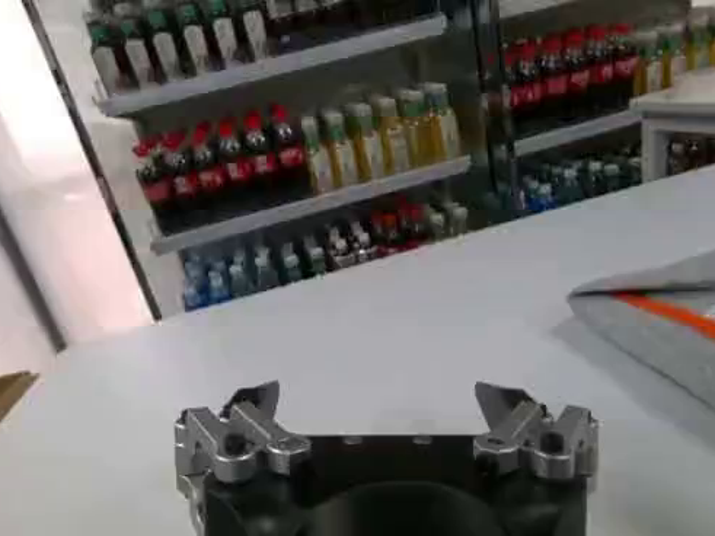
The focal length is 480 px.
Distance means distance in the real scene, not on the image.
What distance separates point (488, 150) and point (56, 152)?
1.500 metres

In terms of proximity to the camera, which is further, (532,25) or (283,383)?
(532,25)

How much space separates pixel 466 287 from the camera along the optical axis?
0.463 meters

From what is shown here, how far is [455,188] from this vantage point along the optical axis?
1.491 m

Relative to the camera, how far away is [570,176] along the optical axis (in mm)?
1396

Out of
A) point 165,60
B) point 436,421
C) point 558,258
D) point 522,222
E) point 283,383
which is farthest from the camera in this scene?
point 165,60

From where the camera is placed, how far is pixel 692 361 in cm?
29.2

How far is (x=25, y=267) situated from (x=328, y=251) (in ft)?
4.102

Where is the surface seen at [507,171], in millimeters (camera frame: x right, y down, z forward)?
(382, -247, 1234)

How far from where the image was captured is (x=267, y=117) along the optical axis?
1.467 metres

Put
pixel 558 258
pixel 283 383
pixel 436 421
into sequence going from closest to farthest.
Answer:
pixel 436 421, pixel 283 383, pixel 558 258

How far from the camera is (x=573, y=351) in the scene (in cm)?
33.9

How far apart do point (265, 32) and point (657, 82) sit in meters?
1.096

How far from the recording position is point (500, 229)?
58.1cm

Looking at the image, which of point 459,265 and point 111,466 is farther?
point 459,265

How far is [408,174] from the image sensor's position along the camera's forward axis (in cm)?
129.6

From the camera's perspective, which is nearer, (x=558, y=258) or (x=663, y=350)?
(x=663, y=350)

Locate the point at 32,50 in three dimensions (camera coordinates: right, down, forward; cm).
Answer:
(-109.4, -73.4, 159.7)

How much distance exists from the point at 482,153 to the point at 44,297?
5.648ft

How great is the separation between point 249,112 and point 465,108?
0.639 meters

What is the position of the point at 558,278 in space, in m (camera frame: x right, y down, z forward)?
(0.184, 0.010, 0.442)

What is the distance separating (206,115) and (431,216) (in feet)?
2.459

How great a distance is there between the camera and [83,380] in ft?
1.503
